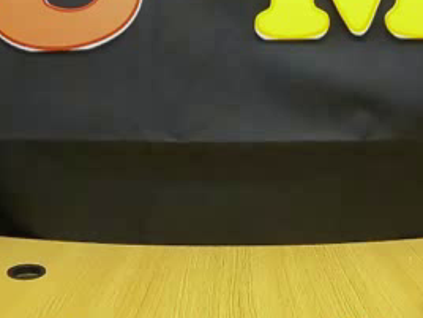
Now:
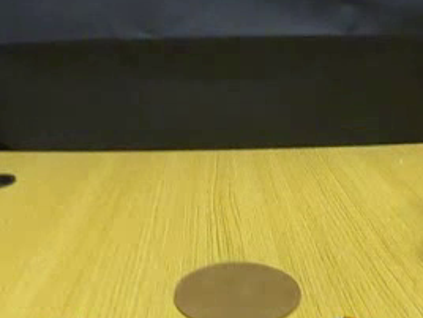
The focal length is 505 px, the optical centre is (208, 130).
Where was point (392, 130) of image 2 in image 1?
[403, 225]
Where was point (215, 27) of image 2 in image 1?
[237, 129]
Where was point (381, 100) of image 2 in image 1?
[393, 197]
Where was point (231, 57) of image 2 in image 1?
[251, 157]
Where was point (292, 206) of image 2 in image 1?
[305, 309]
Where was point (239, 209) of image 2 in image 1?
[255, 312]
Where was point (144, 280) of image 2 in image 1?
out of view
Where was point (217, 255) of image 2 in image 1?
out of view
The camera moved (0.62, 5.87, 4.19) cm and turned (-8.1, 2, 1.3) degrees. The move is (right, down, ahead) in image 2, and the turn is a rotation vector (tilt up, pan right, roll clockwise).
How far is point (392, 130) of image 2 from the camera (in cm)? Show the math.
Same point in image 1: (403, 225)
Lens distortion: too large to triangulate
Depth by eye ≈ 76.8 cm
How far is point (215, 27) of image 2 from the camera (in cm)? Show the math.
Same point in image 1: (237, 129)
Lens distortion: too large to triangulate
Depth by eye ≈ 73.3 cm
